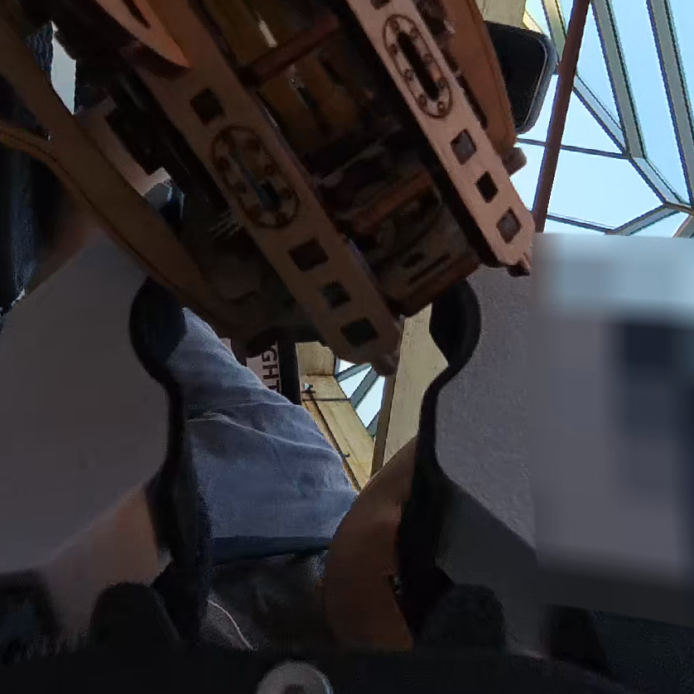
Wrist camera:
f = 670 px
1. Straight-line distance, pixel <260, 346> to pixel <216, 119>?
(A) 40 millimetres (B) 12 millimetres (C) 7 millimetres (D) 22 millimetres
(A)
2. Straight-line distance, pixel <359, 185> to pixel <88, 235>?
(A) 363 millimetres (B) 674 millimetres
(A)
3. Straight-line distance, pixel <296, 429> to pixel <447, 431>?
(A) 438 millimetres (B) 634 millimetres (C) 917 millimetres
(A)
